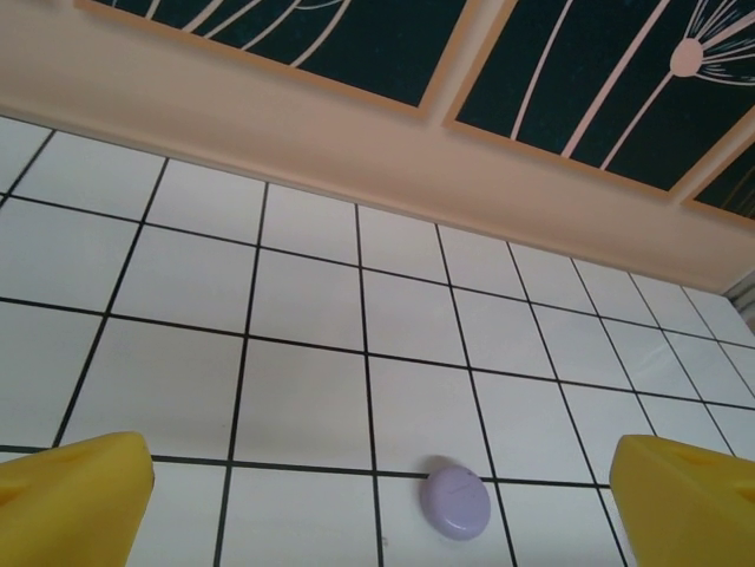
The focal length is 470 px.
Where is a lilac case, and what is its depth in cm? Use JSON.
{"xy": [455, 501], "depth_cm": 31.6}
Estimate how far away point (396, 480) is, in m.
0.331
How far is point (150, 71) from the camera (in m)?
0.438
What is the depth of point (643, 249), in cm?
66.1
